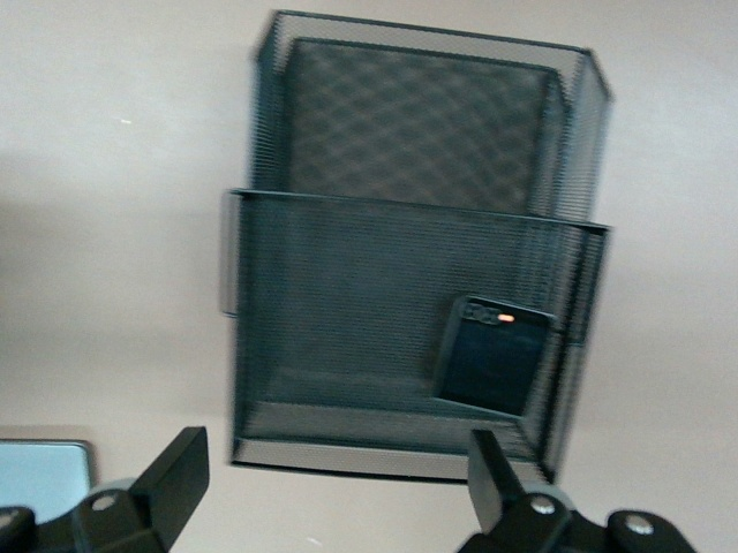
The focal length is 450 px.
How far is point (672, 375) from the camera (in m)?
0.480
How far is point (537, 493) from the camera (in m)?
0.109
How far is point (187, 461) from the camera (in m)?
0.133
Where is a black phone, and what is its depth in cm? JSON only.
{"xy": [492, 345], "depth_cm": 31.9}
